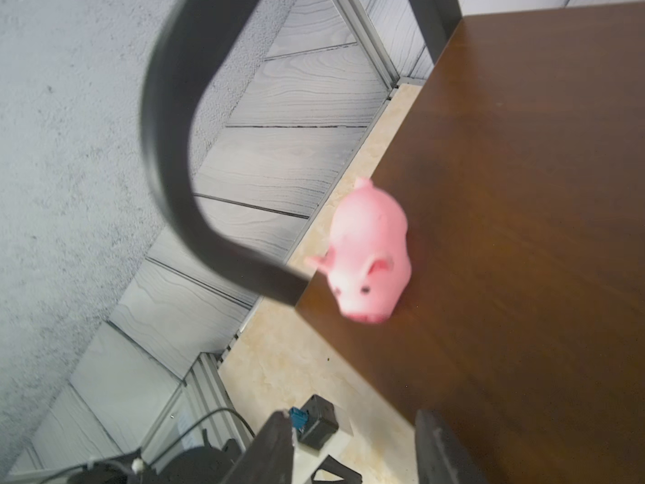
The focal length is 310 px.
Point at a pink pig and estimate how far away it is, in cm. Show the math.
Location: (366, 262)
Opposite edges: (338, 304), (397, 203)
Apparent span = √((397 − 338)² + (304 − 203)²) = 117 px
Real span ≈ 4.1 cm
Depth = focal length × real span ÷ apparent span = 310 × 4.1 ÷ 117 = 10.9 cm
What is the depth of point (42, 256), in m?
0.430
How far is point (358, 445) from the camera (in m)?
0.435
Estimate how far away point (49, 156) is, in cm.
39.3
